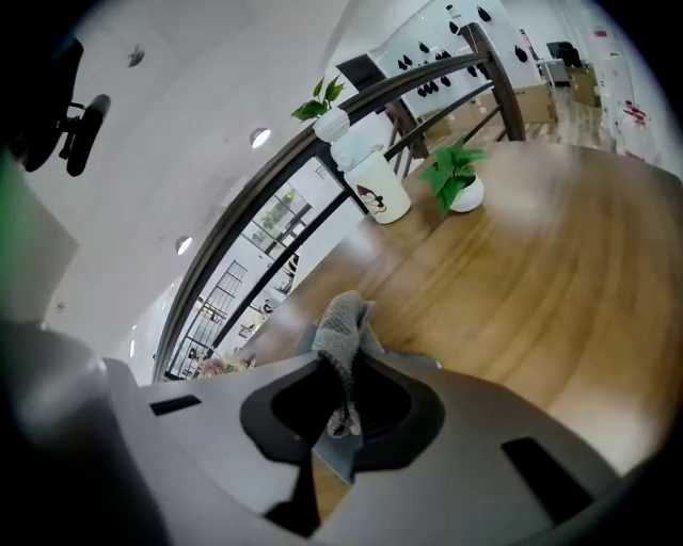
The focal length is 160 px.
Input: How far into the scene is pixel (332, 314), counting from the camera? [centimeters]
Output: 11
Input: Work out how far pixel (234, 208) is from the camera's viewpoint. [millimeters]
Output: 400
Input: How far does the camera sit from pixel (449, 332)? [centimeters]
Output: 13
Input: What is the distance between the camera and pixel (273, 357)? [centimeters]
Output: 30
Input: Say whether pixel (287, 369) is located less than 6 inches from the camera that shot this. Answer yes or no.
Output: yes
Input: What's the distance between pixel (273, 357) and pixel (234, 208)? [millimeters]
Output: 416
